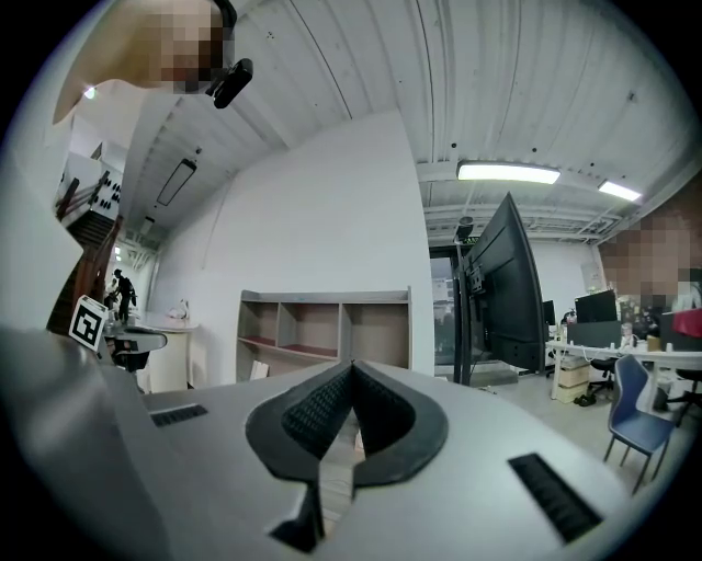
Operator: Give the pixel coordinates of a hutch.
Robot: x=325, y=324
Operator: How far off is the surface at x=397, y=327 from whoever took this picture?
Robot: 0.660 m or so.
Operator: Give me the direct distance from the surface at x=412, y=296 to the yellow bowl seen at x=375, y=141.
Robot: I don't see the yellow bowl anywhere in the frame.
